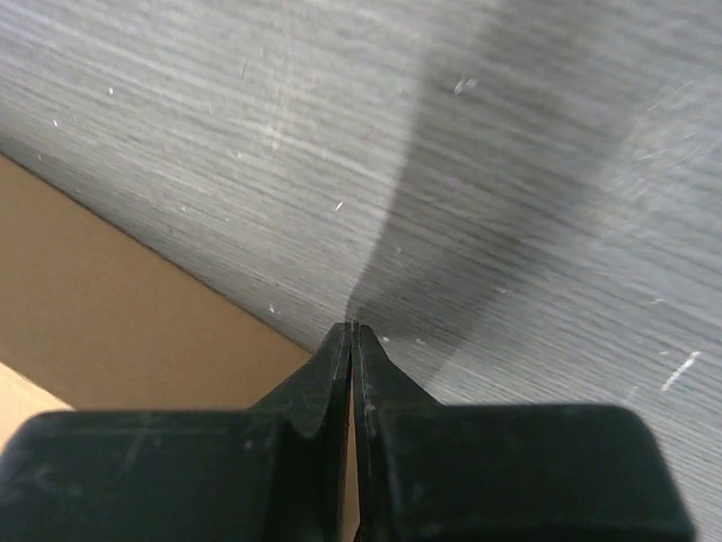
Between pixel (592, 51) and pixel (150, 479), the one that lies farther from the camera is pixel (592, 51).
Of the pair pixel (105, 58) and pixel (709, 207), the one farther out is pixel (105, 58).
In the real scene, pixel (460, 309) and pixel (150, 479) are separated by 0.115 m, point to point.
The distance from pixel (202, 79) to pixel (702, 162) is 0.123 m.
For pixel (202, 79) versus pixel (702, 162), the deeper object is pixel (202, 79).
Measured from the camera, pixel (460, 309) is 0.136 m away.
